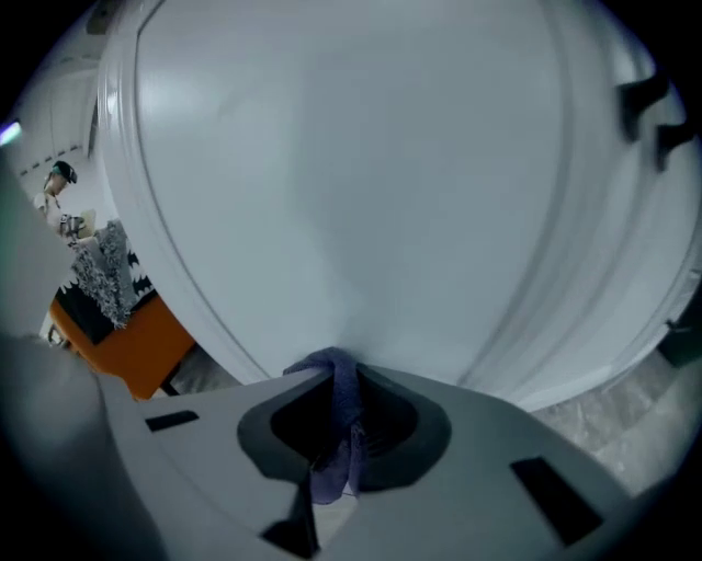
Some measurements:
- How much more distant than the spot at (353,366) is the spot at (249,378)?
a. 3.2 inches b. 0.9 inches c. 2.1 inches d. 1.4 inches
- a
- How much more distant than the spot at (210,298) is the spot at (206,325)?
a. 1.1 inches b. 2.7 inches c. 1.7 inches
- a
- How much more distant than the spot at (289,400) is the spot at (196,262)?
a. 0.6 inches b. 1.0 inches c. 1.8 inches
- b
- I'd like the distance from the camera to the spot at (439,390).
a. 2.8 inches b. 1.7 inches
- a
